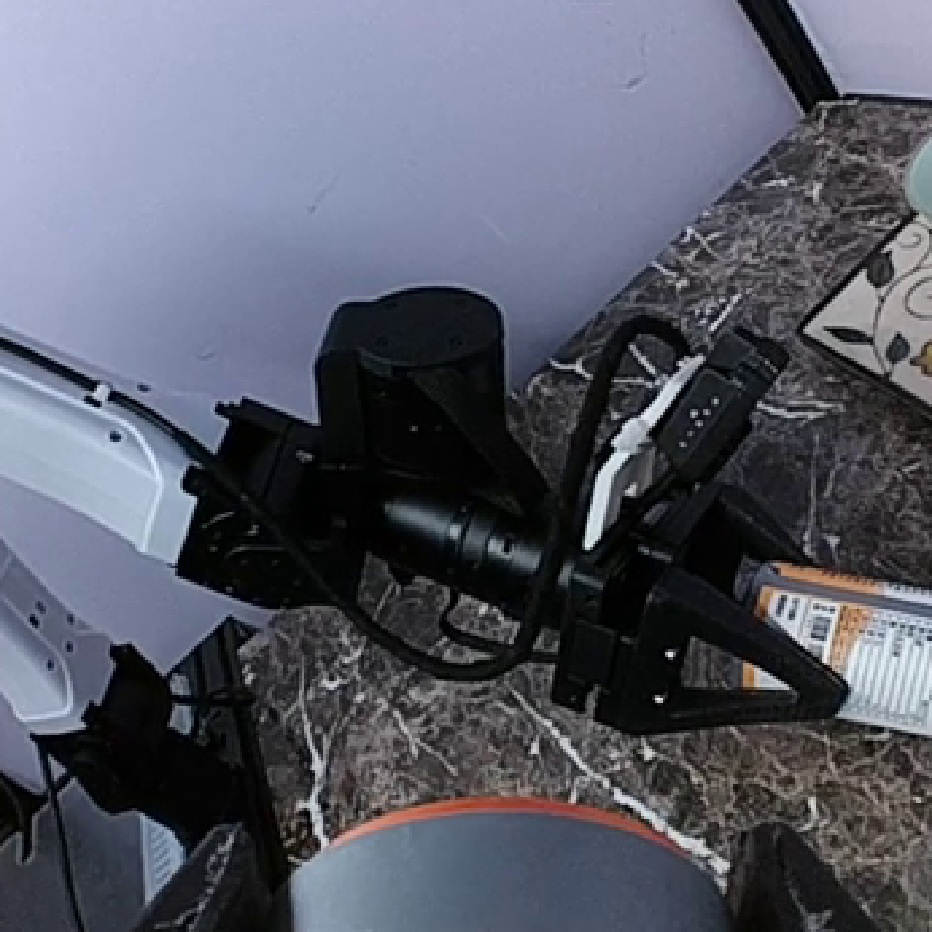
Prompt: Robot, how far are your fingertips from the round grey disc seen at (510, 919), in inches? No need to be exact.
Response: 1

